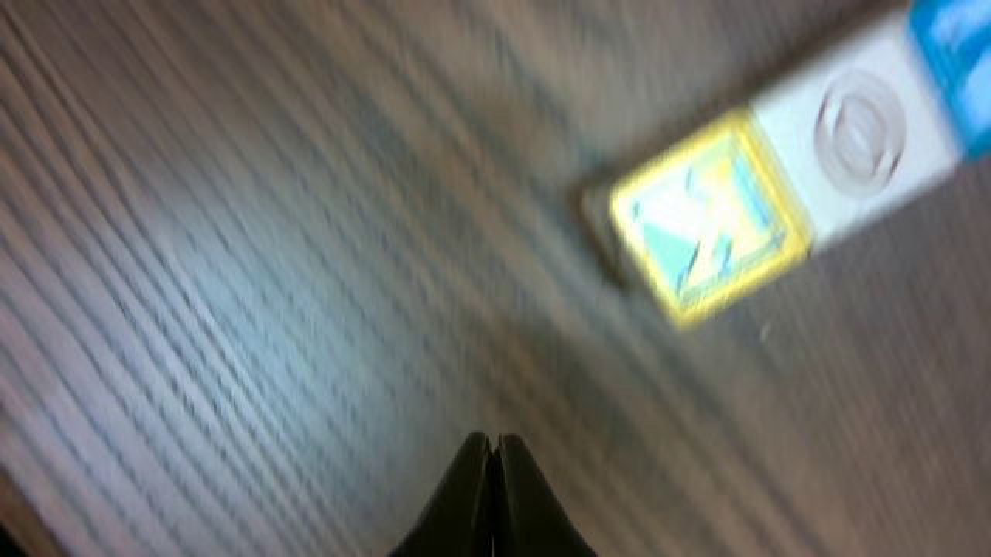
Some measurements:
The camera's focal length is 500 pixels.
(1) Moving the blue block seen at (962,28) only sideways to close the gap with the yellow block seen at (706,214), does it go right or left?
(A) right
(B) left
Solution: B
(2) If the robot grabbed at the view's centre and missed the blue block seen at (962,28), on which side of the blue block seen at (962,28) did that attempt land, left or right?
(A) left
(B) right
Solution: A
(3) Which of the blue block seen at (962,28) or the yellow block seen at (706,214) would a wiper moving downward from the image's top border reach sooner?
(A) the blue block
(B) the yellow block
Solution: A
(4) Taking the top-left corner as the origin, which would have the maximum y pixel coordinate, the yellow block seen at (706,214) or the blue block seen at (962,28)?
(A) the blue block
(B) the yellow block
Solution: B
